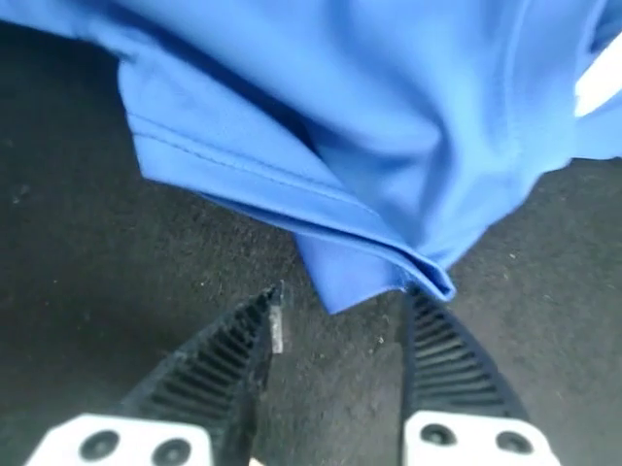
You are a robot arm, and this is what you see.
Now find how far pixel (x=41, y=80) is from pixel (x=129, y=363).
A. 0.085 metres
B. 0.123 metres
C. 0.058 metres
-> B
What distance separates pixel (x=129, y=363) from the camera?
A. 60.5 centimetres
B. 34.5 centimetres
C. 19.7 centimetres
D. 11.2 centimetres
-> C
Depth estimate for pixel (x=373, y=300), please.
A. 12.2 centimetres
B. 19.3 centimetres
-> B
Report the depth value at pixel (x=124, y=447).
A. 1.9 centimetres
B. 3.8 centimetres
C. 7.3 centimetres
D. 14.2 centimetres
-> C
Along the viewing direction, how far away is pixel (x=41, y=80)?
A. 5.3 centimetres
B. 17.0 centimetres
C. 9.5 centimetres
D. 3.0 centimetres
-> B
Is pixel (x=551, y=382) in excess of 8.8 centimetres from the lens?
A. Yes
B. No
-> A
